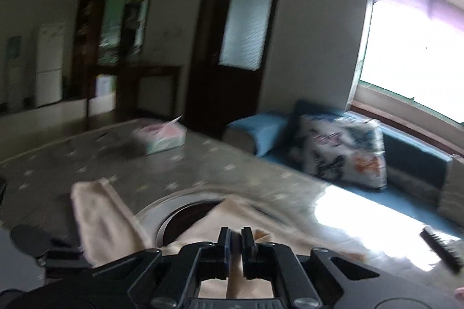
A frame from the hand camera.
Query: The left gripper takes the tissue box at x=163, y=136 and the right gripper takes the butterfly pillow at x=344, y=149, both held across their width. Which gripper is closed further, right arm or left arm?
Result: Left arm.
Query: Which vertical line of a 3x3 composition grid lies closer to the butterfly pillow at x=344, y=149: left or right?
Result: Right.
